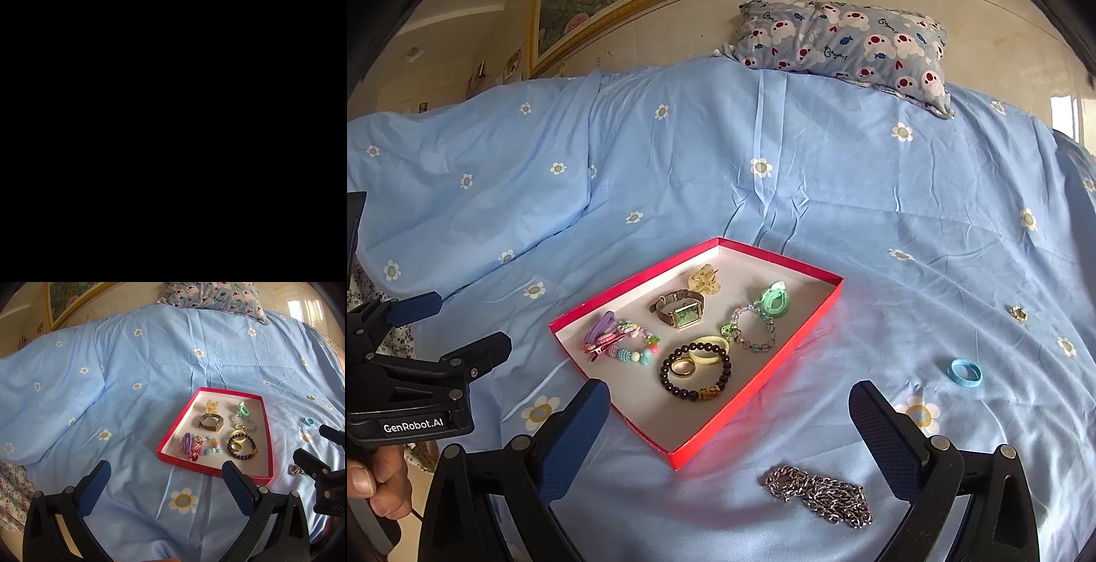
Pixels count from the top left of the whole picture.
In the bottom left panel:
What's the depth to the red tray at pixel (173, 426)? It's 0.288 m away.
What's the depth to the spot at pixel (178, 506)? It's 0.178 m away.
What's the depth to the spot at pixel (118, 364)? It's 0.648 m away.
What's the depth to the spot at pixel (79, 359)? It's 0.596 m away.
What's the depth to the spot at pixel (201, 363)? It's 0.522 m away.
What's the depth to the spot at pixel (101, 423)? It's 0.447 m away.
